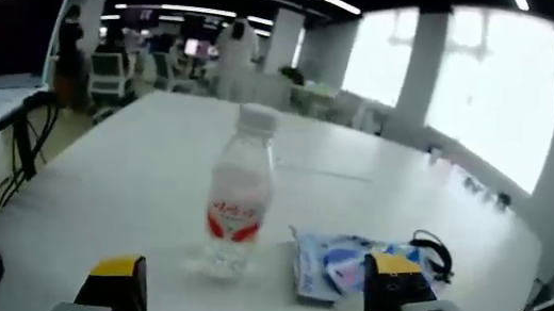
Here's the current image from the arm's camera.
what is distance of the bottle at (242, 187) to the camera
Roughly 171 mm from the viewpoint.
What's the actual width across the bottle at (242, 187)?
Something like 49 mm.
